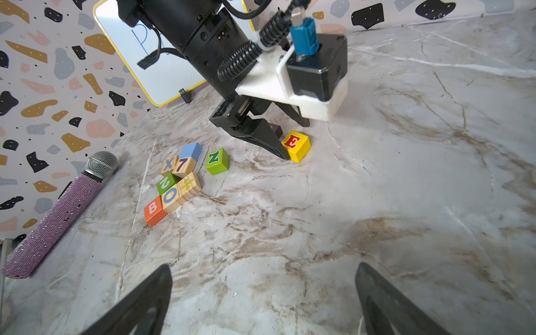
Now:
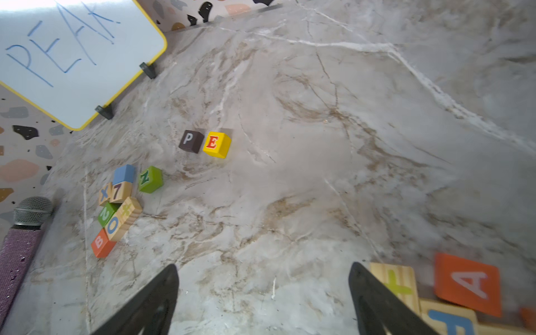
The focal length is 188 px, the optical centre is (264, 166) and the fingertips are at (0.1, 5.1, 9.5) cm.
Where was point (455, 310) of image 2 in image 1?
out of view
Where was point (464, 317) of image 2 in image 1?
out of view
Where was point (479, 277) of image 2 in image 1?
out of view
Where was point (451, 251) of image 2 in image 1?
out of view
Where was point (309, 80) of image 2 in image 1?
[422, 96]
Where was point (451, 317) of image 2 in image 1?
out of view
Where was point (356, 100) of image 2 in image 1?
[497, 126]
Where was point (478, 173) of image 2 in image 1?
out of view
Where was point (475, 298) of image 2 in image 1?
out of view
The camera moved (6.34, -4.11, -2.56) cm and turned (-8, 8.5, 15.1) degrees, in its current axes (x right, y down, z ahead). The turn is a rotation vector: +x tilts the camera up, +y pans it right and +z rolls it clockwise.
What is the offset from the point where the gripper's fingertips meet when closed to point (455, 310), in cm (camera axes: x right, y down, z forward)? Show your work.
Match in image 1: out of view, so can't triangulate
Depth by eye: about 12.9 cm
Right of the camera: about 13.2 cm
Down from the camera: about 9.3 cm
Offset = (right, down, depth) - fingertips = (13.2, 9.3, 12.9) - (0.1, 5.1, 9.5) = (13.1, 4.2, 3.4) cm
Between the fingers? no
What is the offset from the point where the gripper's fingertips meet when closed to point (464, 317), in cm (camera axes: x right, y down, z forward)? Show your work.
Match in image 1: out of view, so can't triangulate
Depth by eye: about 12.7 cm
Right of the camera: about 13.6 cm
Down from the camera: about 9.6 cm
Offset = (right, down, depth) - fingertips = (13.6, 9.6, 12.7) - (0.1, 5.1, 9.5) = (13.5, 4.5, 3.2) cm
Between the fingers? no
